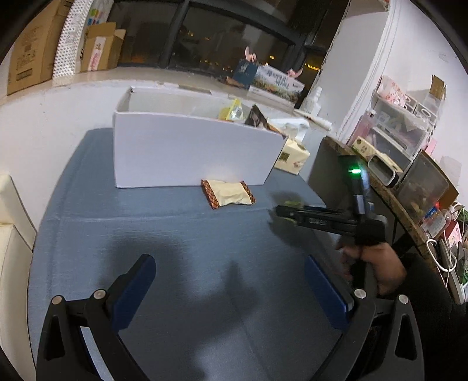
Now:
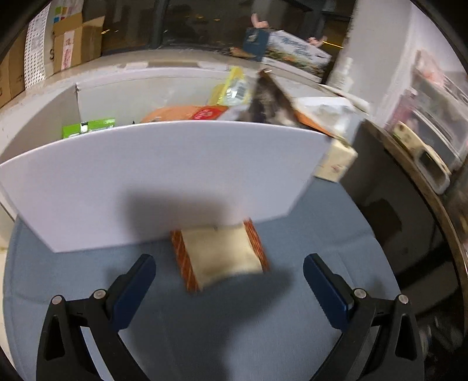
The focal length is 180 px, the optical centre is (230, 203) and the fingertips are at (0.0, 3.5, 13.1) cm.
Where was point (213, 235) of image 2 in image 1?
[224, 184]
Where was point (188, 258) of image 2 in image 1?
[212, 191]
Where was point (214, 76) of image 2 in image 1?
[222, 101]
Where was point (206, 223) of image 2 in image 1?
[219, 179]
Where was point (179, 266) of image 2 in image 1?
[207, 195]
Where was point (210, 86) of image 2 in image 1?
[219, 107]
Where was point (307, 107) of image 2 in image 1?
[277, 124]
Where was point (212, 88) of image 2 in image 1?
[220, 109]
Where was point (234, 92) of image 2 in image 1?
[235, 113]
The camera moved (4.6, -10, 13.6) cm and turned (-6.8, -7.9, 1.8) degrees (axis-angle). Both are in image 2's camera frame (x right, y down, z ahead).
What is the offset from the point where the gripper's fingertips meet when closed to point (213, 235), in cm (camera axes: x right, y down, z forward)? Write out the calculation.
Same point in image 1: (224, 184)
Lens distortion: small
Without the rotation = (224, 184) rotated by (6.8, 7.9, -1.8) degrees = (248, 162)
Disparity in y = 162 − 235 = -73 px
Pixels from centre = 162 − 203 = -41 px
Depth = (focal length × move down − pixels from centre × move ahead) / disparity = (180 × (-10) − (-41) × 13.6) / (-73) = (-1800 − (-557.6)) / (-73) = -1242.4 / (-73) = 17.0 cm
Right of the camera = (x − centre x) × depth / focal length = (213 − 230) × 17.0 / 180 = -1.6 cm
Down from the camera = (y − centre y) × depth / focal length = (235 − 203) × 17.0 / 180 = 3.0 cm
From the fingertips = (right, down, depth) − fingertips = (-1.6, 3.0, 17.0) − (0.0, 3.5, 13.1) = (-1.6, -0.5, 3.9) cm
Is that point where the fingertips would close? no
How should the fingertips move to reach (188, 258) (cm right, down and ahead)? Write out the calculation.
Same point in image 1: (212, 191)
Lens distortion: small
Without the rotation = (212, 191) rotated by (6.8, 7.9, -1.8) degrees = (236, 170)
Disparity in y = 170 − 258 = -88 px
Pixels from centre = 170 − 203 = -33 px
Depth = (focal length × move down − pixels from centre × move ahead) / disparity = (180 × (-10) − (-33) × 13.6) / (-88) = (-1800 − (-448.8)) / (-88) = -1351.2 / (-88) = 15.4 cm
Right of the camera ≈ -3.8 cm
Down from the camera ≈ 4.9 cm
From the fingertips = (right, down, depth) − fingertips = (-3.8, 4.9, 15.4) − (0.0, 3.5, 13.1) = (-3.8, 1.4, 2.3) cm
Is that point where the fingertips would close? no
